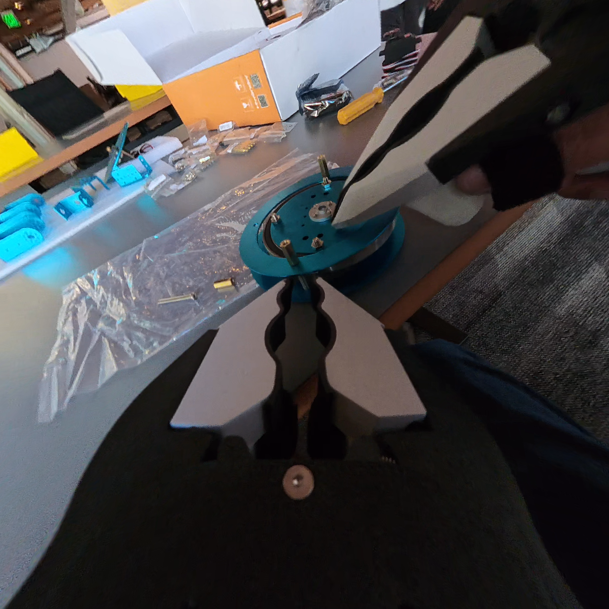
### Which is the more faraway one, the spot at (210, 561) or the spot at (601, 592)?
A) the spot at (601, 592)
B) the spot at (210, 561)
A

### please estimate depth for the spot at (194, 439)
A) 0.102 meters
B) 0.287 meters
C) 0.171 meters
D) 0.061 meters
D

### how far away is the spot at (601, 592) from the spot at (577, 45)
A) 0.312 meters
B) 0.185 meters
A

### How far away from the viewer does the spot at (599, 60) sit?
A) 0.069 meters
B) 0.019 meters
C) 0.036 meters
D) 0.010 meters
A

### the spot at (577, 45) vs the spot at (317, 191), which is further away
A) the spot at (317, 191)
B) the spot at (577, 45)
A

### Range to the spot at (514, 213)?
A) 0.083 meters
B) 0.175 meters
B

### Between the spot at (599, 60) and the spot at (210, 561), how far is it?
A) 0.145 meters
B) 0.283 meters
C) 0.552 meters
A

